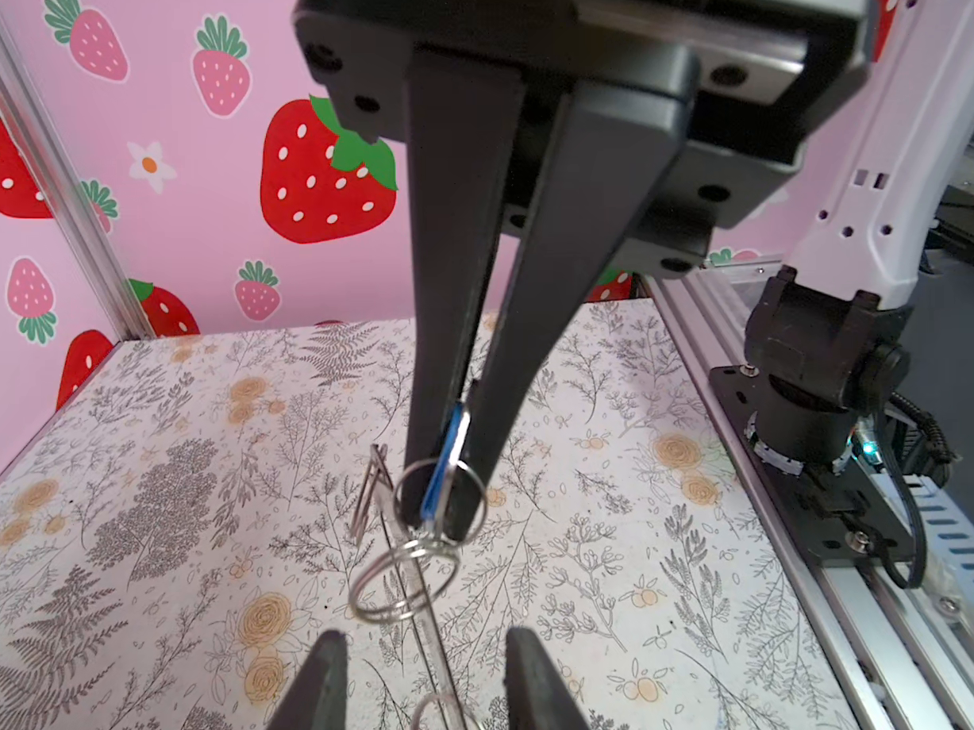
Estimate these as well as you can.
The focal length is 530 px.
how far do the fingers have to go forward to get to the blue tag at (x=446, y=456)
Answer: I'd say 1.7 cm.
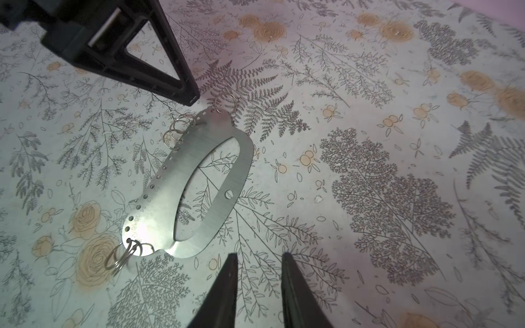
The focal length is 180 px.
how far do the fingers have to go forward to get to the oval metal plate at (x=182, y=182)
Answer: I'd say 9.0 cm.
